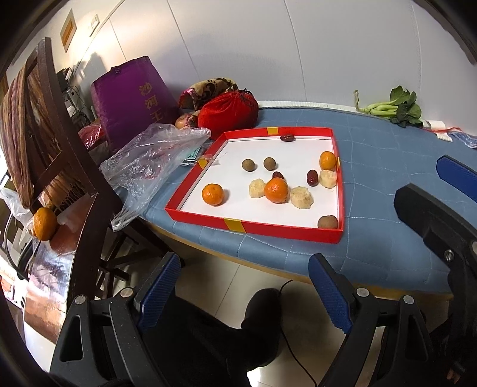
The width of the tangerine located at <275, 191> is 3 cm.
A straight line from the red-walled tray located at <221, 164> to the purple bag located at <131, 97> would be 34 cm long.
Seen from the camera, the red pouch located at <232, 110> lies at a depth of 41 cm.
The distance between the camera and the tangerine located at <275, 191> comes out to 24 cm.
The camera sees the red-walled tray located at <221, 164> at a depth of 37 cm.
